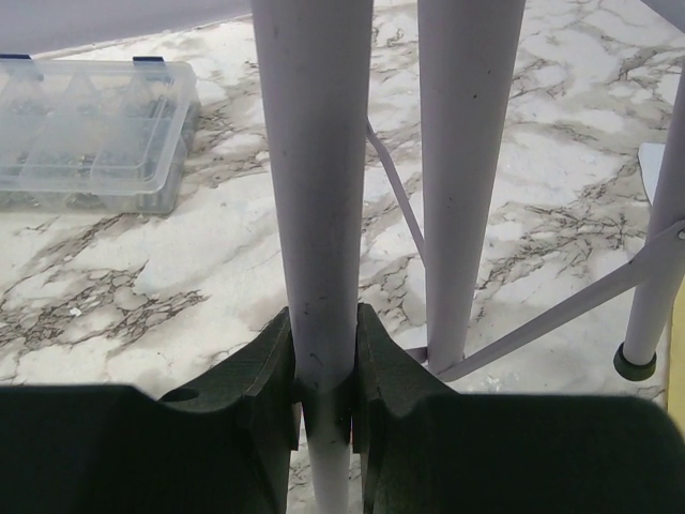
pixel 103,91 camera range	13.9 inches
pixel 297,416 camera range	4.6 inches
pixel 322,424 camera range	4.4 inches
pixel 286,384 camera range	3.9 inches
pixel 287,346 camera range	4.1 inches
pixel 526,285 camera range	11.9 inches
